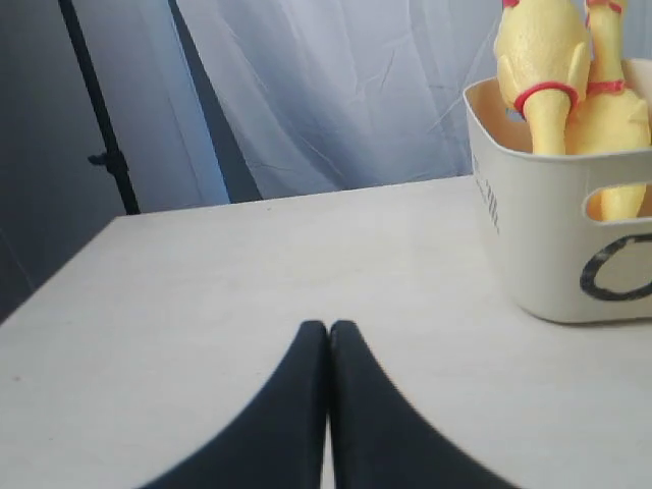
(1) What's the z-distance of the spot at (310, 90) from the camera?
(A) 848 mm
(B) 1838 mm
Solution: (A) 848 mm
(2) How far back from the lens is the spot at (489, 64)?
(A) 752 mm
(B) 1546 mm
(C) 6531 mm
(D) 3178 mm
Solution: (A) 752 mm
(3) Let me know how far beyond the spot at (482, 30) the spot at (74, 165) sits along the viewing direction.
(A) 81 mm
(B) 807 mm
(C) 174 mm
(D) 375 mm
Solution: (D) 375 mm
